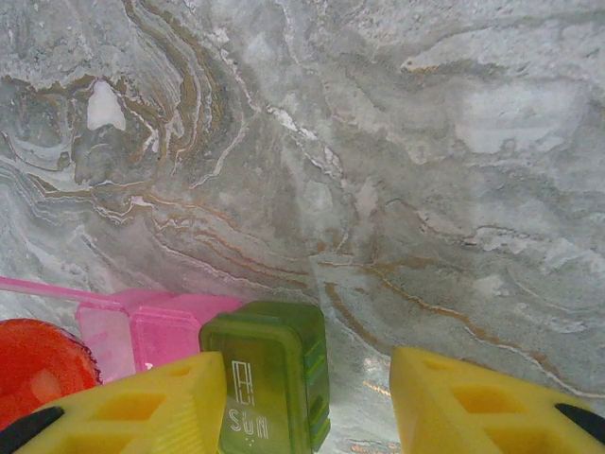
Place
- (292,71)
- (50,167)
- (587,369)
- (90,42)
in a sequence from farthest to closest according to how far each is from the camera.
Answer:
1. (50,167)
2. (90,42)
3. (292,71)
4. (587,369)

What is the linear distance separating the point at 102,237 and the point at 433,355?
129 millimetres

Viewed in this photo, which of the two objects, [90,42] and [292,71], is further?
[90,42]

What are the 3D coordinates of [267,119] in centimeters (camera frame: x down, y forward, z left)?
(-3.1, 10.6, 1.1)

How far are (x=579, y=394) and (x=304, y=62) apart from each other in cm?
10.3

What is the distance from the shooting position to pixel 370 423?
10.6 centimetres

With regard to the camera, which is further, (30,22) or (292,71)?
(30,22)

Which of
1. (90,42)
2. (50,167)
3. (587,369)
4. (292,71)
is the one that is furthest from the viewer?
(50,167)

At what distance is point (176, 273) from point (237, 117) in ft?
0.195

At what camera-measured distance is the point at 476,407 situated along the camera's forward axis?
0.072 meters

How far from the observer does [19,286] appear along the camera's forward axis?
182mm

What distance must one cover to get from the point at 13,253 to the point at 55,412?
0.155 m

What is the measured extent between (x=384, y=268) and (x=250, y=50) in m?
0.072

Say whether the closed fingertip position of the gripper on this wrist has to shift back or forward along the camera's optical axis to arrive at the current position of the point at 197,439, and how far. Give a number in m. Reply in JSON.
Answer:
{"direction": "back", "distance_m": 0.021}

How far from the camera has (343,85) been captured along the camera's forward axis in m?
0.095

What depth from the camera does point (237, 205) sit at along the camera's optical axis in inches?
4.54

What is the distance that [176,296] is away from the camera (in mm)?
123

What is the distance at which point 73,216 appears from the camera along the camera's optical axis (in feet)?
0.505

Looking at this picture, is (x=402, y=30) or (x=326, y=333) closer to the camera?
(x=402, y=30)

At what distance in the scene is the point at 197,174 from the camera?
12.1cm

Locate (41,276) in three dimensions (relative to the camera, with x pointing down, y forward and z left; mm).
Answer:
(23, 172, 123)

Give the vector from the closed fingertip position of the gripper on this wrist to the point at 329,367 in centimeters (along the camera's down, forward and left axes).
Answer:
(0.6, 1.6, -0.7)

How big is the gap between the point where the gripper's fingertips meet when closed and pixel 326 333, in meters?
0.016

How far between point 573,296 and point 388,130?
0.181 feet

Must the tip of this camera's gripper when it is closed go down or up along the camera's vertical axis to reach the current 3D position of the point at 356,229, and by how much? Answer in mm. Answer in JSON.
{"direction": "up", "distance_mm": 35}

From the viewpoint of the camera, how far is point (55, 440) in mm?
55

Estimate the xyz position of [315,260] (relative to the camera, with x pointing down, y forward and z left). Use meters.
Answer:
(0.009, 0.106, -0.003)
